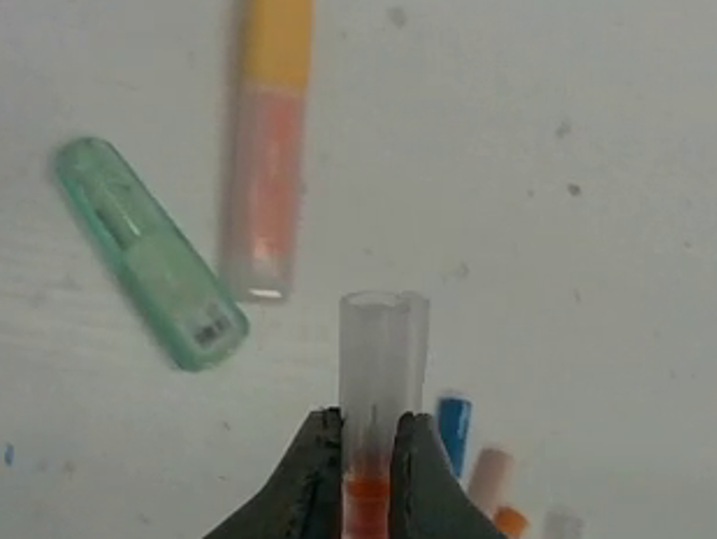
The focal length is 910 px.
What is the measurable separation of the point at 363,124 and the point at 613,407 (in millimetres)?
167

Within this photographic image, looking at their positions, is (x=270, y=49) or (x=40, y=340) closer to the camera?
(x=40, y=340)

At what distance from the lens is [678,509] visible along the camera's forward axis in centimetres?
40.6

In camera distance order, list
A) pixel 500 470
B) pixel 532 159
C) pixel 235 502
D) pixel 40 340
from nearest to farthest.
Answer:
pixel 40 340
pixel 235 502
pixel 500 470
pixel 532 159

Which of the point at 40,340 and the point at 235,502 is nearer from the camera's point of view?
the point at 40,340

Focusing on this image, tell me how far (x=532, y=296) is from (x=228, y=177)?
0.454 feet

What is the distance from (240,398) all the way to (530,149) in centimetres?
16.4

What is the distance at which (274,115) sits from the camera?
32.2cm

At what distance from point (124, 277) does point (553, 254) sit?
182 millimetres

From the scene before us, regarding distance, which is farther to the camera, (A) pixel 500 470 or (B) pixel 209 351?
(A) pixel 500 470

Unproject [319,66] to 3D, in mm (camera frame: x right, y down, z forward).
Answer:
(-14, -77, 348)

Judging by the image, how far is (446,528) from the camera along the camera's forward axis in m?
0.095

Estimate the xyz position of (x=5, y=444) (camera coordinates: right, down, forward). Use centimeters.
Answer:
(-10.9, 5.5, 29.1)

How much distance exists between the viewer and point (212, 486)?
0.317m

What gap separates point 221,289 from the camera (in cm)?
31.5

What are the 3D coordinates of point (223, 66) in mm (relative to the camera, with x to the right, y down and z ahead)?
(-48, -73, 332)

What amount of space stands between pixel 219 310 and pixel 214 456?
0.169ft

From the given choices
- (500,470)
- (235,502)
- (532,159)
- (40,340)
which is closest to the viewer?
(40,340)

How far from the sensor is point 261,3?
0.324 m

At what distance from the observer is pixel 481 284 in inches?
14.61

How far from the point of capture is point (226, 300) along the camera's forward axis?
1.028ft

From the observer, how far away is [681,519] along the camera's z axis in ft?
1.335

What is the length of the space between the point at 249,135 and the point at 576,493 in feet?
0.669
